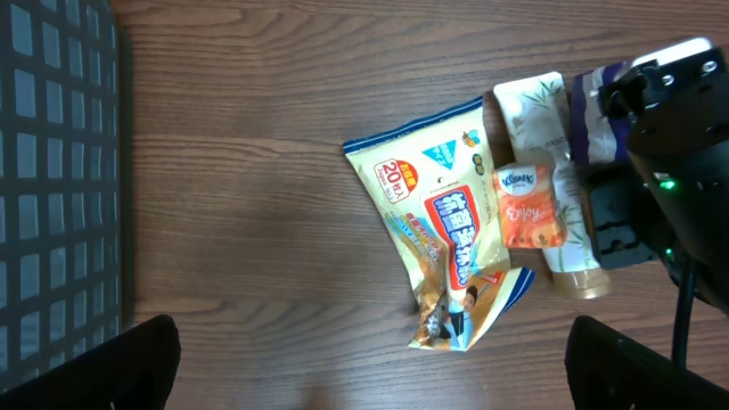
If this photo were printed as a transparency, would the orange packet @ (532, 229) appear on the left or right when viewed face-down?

left

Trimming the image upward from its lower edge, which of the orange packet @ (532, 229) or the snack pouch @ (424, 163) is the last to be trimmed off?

the snack pouch

